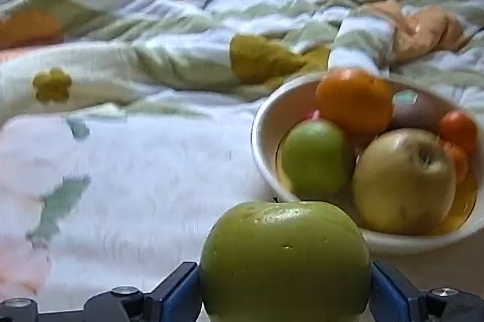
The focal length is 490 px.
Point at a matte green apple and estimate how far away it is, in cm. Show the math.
Position in the image: (283, 269)
Edge pixels: (200, 286), (370, 284)
Span in pixels = sqrt((370 - 200)**2 + (286 - 284)**2) = 170 px
Actual span ~ 4.5 cm
Distance from the camera = focal length * actual span / span in pixels = 490 * 4.5 / 170 = 13.0 cm
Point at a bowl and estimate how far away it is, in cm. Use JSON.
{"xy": [290, 103], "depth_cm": 39.3}
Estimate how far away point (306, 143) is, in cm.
32.2
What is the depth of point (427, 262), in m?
0.313
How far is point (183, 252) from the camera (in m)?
0.305
